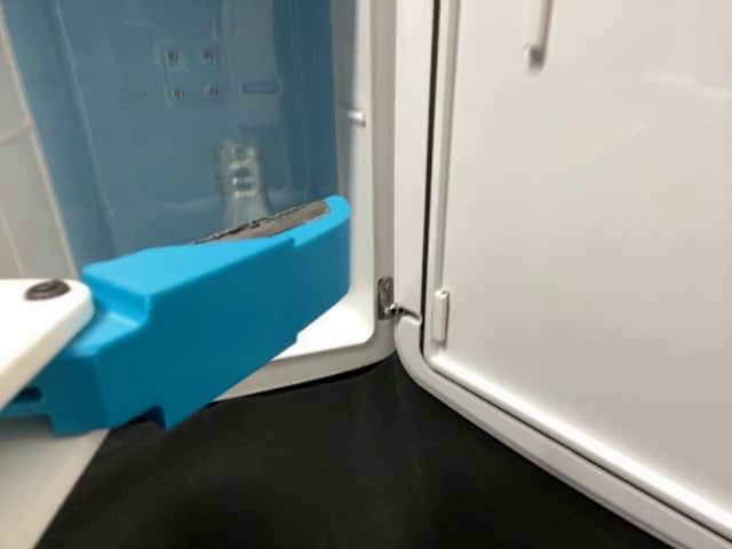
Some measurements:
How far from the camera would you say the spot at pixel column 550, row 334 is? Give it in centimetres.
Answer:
26.6 centimetres
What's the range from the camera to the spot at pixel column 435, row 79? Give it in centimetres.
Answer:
27.3 centimetres
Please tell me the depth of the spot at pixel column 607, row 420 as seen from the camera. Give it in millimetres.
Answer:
255 millimetres
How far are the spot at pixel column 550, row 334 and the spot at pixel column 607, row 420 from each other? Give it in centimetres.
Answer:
5.0 centimetres
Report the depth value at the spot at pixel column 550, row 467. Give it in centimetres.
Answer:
28.7 centimetres
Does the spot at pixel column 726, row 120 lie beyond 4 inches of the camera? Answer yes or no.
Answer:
Yes
